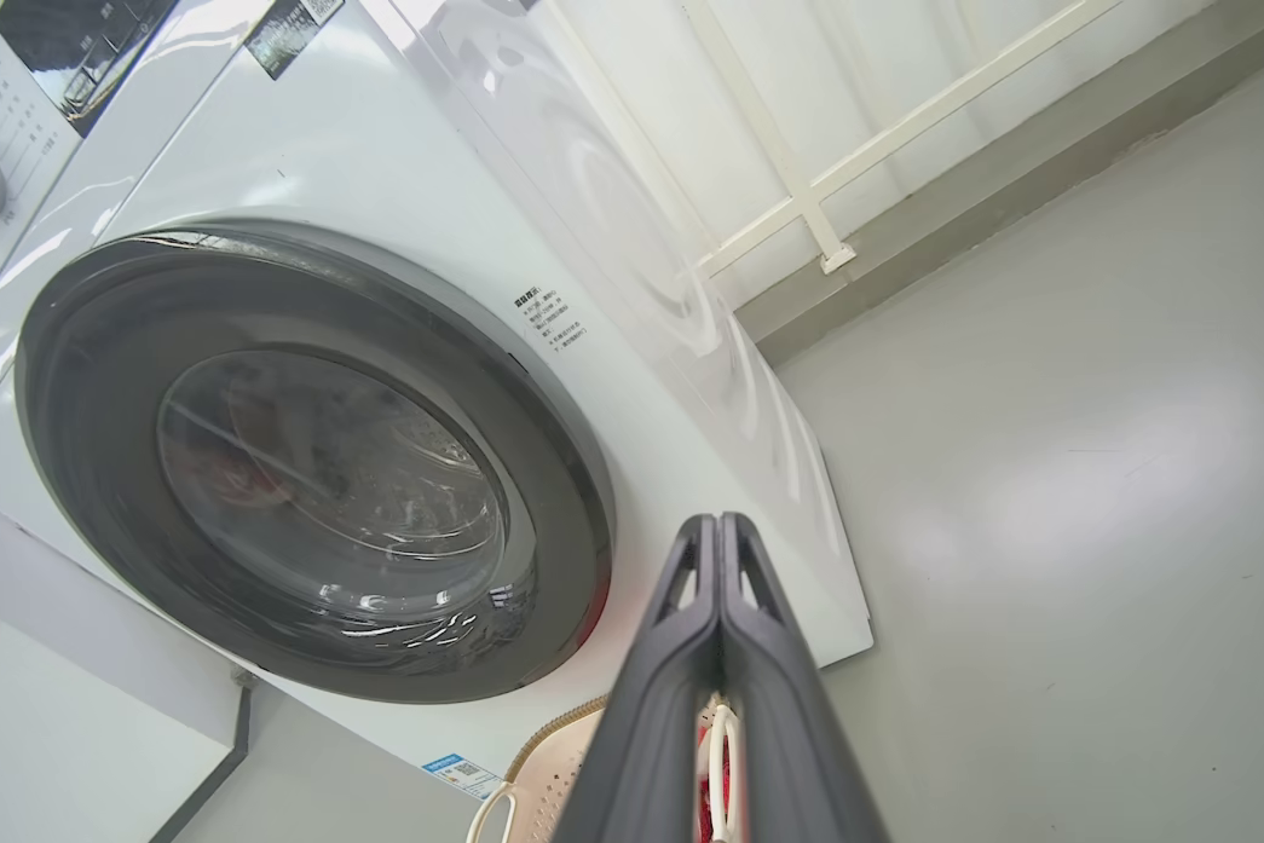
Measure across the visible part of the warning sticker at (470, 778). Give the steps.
Actual size ~ 8.3 cm
Edge pixels: (436, 760), (493, 790)
Size in the image = sqrt((493 - 436)**2 + (790 - 760)**2) = 64 px
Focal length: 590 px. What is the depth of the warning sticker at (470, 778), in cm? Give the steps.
Depth = focal length * actual size / size in the image = 590 * 8.3 / 64 = 76.5 cm
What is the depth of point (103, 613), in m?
1.35
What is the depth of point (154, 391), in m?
0.44
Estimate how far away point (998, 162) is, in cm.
113.2
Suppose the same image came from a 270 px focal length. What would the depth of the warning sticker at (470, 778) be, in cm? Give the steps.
Depth = focal length * actual size / size in the image = 270 * 8.3 / 64 = 35.0 cm
